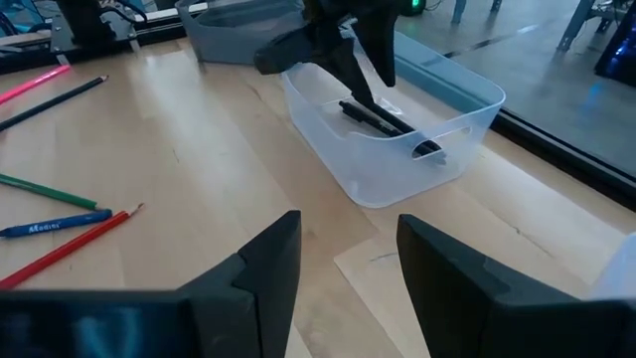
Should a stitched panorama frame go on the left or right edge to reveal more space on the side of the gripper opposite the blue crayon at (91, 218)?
Right.
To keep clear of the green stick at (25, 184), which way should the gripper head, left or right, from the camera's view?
Right.
